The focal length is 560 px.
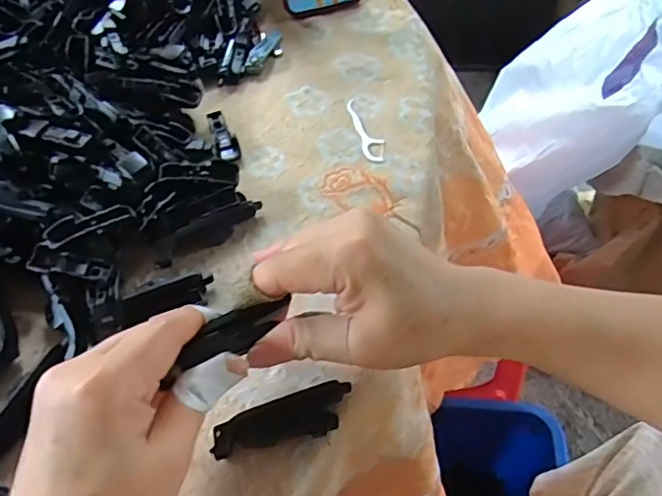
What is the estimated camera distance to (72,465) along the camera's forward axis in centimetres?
19.7

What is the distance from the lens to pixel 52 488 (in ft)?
0.650

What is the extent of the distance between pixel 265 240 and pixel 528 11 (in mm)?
1597

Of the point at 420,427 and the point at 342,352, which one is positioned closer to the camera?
the point at 342,352

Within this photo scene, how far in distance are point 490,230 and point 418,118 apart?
263 millimetres

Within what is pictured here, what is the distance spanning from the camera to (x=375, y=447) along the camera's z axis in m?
0.381

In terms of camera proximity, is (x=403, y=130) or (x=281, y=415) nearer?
(x=281, y=415)

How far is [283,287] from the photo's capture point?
250 mm

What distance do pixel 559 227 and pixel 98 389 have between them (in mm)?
1058

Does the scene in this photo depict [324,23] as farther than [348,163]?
Yes

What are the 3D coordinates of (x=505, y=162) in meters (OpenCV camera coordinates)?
(0.285, -0.139, 0.908)

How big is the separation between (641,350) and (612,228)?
912mm

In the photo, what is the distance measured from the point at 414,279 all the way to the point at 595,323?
0.096 m

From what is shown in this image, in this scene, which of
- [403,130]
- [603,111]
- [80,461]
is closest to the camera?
[80,461]

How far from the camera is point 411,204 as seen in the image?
37.8 centimetres

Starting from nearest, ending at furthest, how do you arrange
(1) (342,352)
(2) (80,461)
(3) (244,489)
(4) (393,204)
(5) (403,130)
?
1. (2) (80,461)
2. (1) (342,352)
3. (3) (244,489)
4. (4) (393,204)
5. (5) (403,130)

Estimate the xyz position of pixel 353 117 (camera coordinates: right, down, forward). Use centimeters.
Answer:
(1.7, -10.1, 43.3)

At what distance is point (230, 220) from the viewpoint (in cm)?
36.0

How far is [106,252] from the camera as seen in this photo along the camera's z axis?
0.333 m

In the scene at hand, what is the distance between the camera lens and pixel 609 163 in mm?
819

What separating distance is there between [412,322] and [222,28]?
346mm

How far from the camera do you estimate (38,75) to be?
0.423 metres

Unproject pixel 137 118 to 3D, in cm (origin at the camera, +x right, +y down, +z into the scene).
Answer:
(-13.4, -9.0, 38.6)
